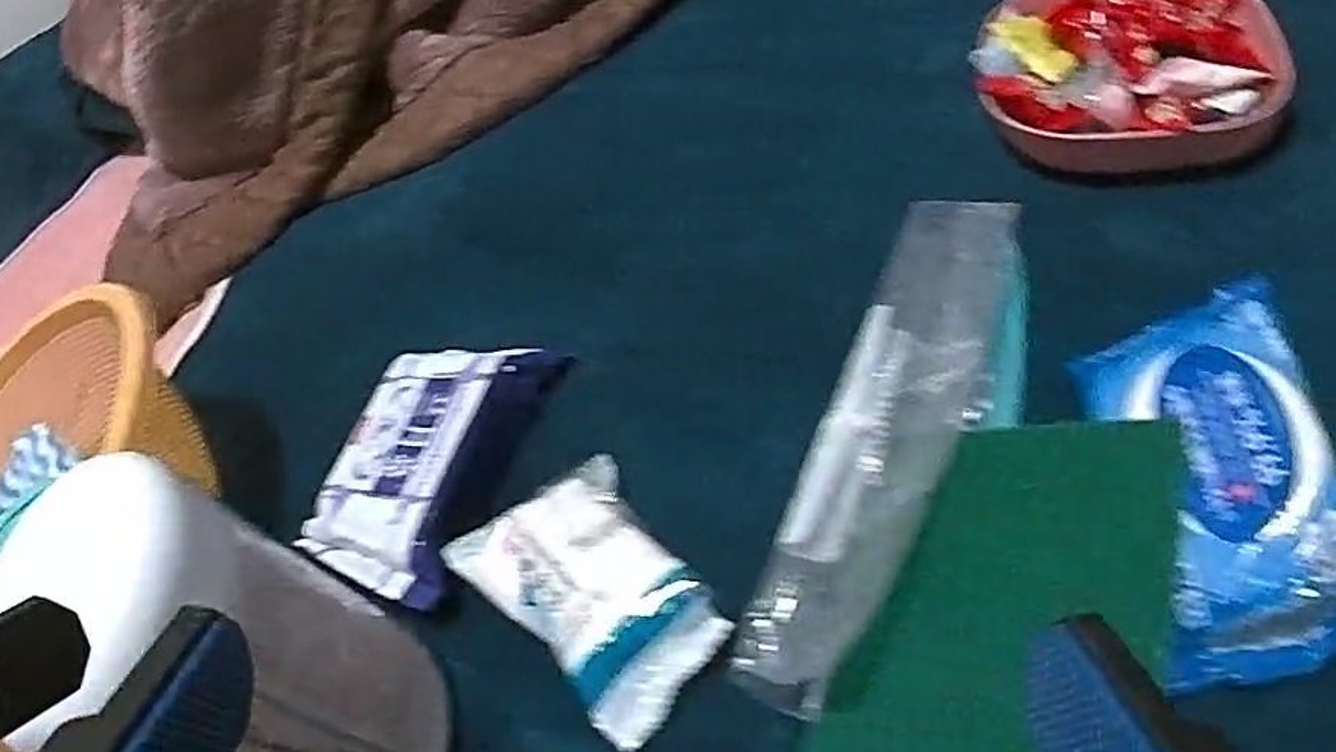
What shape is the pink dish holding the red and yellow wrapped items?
Square-like with rounded corners
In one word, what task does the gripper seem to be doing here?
Tidying
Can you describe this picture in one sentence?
A gripper's camera looks down at a dark blue-green surface with several soft packs, a green sheet, a clear plastic package, an orange container, a white rounded object, some brown fabric and a pink dish of colourful wrapped items.
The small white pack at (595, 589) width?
4.9 cm
